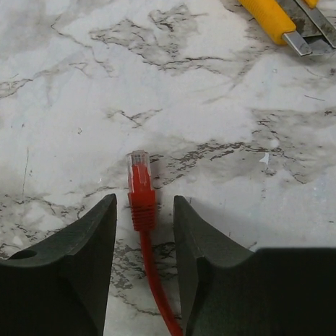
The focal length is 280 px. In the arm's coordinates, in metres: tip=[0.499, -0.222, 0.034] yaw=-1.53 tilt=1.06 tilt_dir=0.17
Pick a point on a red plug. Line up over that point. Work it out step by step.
Red plug: at (141, 183)
Going straight down, the gripper lands at: (145, 202)
Error right in the image ≈ -0.003 m
Error up in the image ≈ 0.010 m
Image right, in the arm's axes = (cos(yaw), sin(yaw)) = (cos(-1.53), sin(-1.53)) = (0.041, -0.999)
Image up, in the arm's axes = (-sin(yaw), cos(yaw)) = (0.999, 0.041)
Move = error right × image right + error up × image up = -0.003 × (0.041, -0.999) + 0.010 × (0.999, 0.041) = (0.010, 0.003) m
Target = tip + move = (0.499, -0.222) + (0.010, 0.003) = (0.509, -0.219) m
Length of the move = √(0.010² + 0.003²) = 0.010 m
Lined up to begin with (within 0.02 m)? 0.010 < 0.02, so yes
